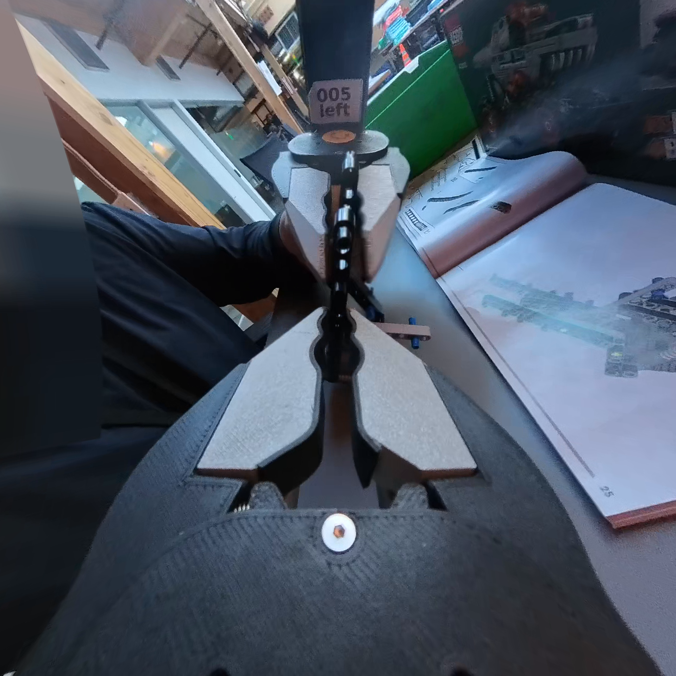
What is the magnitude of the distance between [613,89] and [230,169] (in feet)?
18.724

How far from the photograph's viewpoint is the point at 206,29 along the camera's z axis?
461.3cm

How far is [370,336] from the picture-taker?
0.111m

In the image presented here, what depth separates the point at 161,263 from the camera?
15.25 inches

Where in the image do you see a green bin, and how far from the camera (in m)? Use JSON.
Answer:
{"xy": [413, 106], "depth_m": 0.386}

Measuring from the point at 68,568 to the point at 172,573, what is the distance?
28.7cm

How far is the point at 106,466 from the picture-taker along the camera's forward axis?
257 mm

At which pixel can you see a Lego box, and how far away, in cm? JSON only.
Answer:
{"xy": [530, 55], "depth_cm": 20.5}

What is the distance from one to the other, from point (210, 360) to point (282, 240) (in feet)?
0.603

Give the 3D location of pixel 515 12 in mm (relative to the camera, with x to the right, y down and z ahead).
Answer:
(122, -224, 195)

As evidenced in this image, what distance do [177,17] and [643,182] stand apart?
5.898 metres

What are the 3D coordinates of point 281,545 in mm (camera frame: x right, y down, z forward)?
(-10, 35, 48)

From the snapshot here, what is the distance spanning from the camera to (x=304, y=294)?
1.425 feet

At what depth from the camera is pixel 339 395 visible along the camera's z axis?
24.4cm

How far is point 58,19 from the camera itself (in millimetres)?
3037

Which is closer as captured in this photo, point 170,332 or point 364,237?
point 364,237

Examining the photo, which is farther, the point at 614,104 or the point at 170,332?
the point at 170,332

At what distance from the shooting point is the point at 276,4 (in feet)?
14.889

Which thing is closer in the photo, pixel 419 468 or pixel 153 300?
pixel 419 468
